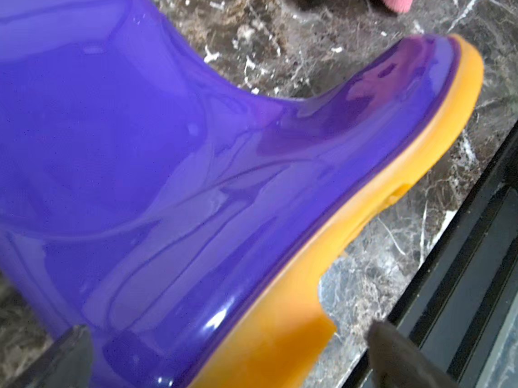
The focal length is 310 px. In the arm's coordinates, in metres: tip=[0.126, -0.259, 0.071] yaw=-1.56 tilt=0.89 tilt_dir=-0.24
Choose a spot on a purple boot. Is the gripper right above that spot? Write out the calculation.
Purple boot: at (78, 108)
Spot straight below the gripper: (229, 340)
Error right in the image ≈ -0.065 m
Error up in the image ≈ 0.093 m
Image right, in the arm's axes = (cos(yaw), sin(yaw)) = (cos(-1.56), sin(-1.56)) = (0.011, -1.000)
Image up, in the arm's axes = (-sin(yaw), cos(yaw)) = (1.000, 0.011)
Move = error right * image right + error up * image up = -0.065 * (0.011, -1.000) + 0.093 * (1.000, 0.011) = (0.092, 0.066) m
New position = tip + move = (0.126, -0.259) + (0.092, 0.066) = (0.218, -0.193) m
Length of the move = sqrt(0.092^2 + 0.066^2) = 0.113 m
Lined up (within 0.02 m)? 0.113 >= 0.02, so no
